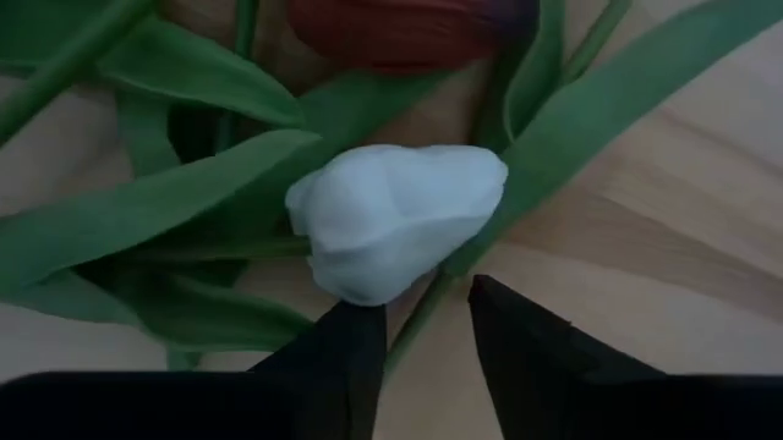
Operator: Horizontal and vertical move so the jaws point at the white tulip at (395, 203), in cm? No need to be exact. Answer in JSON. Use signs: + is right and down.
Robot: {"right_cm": -1, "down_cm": -3}
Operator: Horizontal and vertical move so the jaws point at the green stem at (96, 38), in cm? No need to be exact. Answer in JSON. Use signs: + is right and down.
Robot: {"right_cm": -7, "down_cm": -6}
